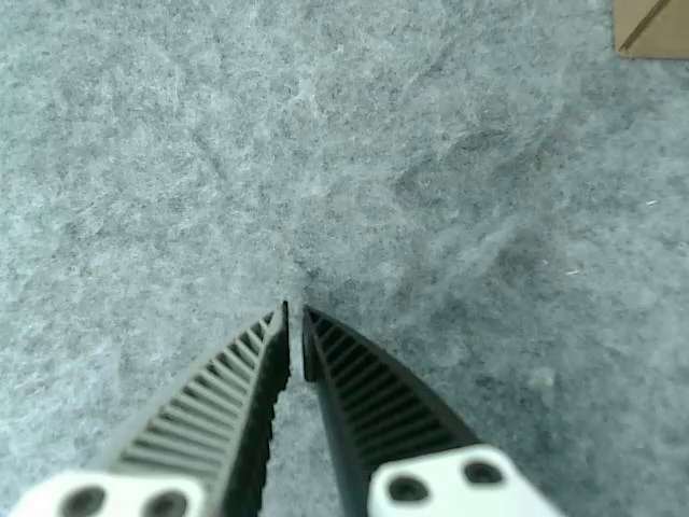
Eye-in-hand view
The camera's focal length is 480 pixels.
**Question:** distance from camera to pixel column 294, row 270? Round it.
**Answer:** 16 cm

**Question:** distance from camera to pixel column 287, row 409? Round it.
**Answer:** 15 cm

**Question:** distance from camera to pixel column 418, row 487? Round it.
**Answer:** 7 cm

